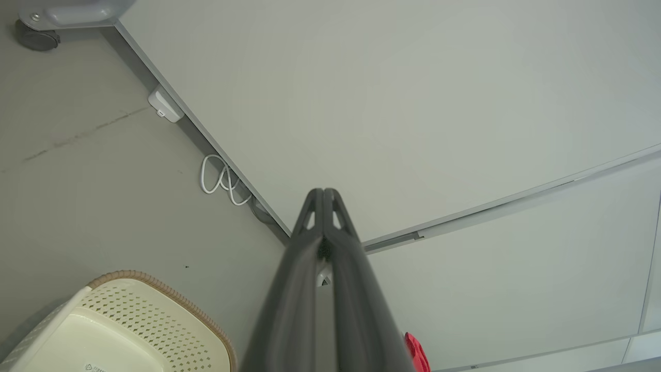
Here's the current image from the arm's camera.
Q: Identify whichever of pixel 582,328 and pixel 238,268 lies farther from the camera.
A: pixel 582,328
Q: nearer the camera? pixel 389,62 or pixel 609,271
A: pixel 389,62
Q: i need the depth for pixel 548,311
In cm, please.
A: 110.0
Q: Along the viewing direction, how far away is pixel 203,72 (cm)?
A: 63.7
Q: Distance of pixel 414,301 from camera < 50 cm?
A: nope
